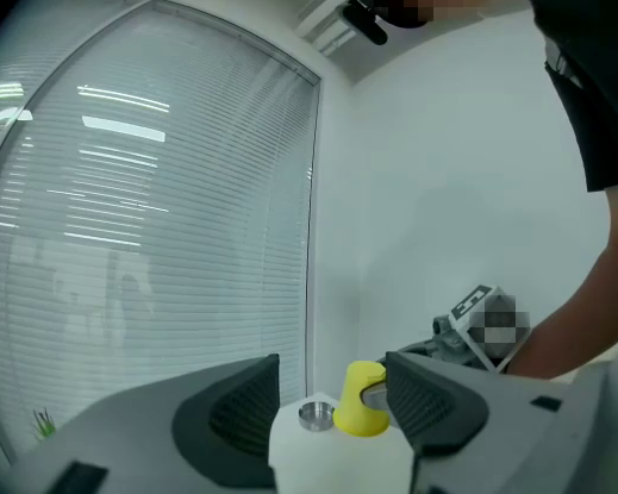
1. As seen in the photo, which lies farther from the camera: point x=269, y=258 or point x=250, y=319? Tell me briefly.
That would be point x=269, y=258.
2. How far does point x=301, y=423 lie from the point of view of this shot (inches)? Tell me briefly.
I'd say 13.4 in.
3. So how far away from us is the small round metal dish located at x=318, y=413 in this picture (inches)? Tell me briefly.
Depth: 14.7 in.
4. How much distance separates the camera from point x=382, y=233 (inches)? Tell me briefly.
22.6 in from the camera.
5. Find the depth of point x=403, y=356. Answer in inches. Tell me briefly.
Estimated at 2.9 in.
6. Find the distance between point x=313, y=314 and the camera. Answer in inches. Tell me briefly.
24.2 in or so.
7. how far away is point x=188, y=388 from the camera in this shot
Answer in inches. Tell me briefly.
It's about 1.7 in away.
